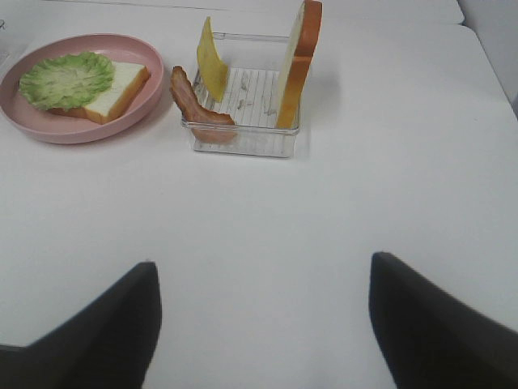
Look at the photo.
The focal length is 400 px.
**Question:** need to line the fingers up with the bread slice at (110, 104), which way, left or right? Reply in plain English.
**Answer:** Relative to the gripper, the bread slice at (110, 104) is on the left.

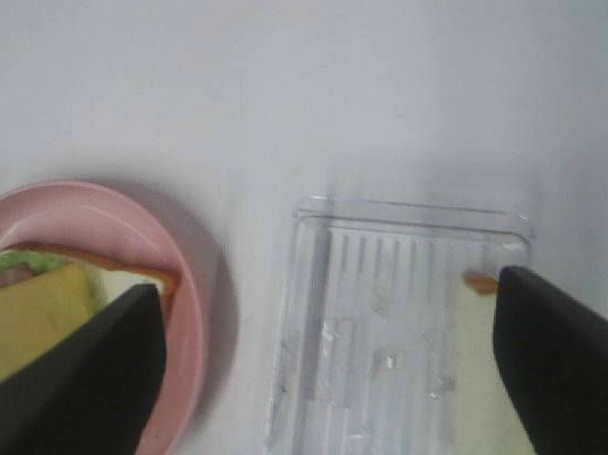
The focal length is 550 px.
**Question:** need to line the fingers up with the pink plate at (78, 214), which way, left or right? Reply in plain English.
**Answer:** Relative to the gripper, the pink plate at (78, 214) is on the left.

